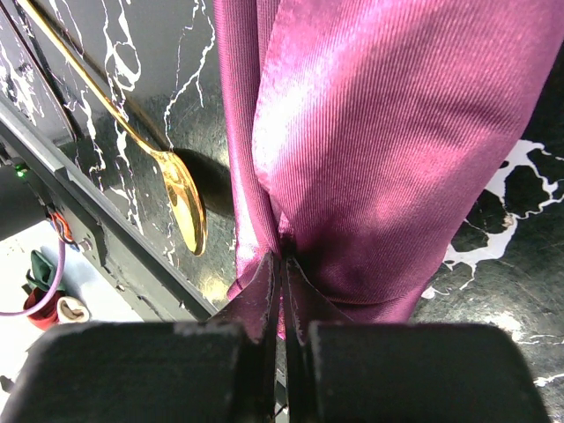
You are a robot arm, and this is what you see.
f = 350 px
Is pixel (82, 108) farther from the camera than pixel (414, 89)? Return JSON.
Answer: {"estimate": true}
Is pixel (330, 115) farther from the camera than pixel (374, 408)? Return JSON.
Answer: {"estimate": true}
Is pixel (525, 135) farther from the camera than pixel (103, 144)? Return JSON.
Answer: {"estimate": false}
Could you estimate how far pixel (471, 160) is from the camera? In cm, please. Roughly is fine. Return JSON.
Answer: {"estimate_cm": 8}
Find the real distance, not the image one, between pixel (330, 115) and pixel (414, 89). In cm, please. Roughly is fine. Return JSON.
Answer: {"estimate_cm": 2}
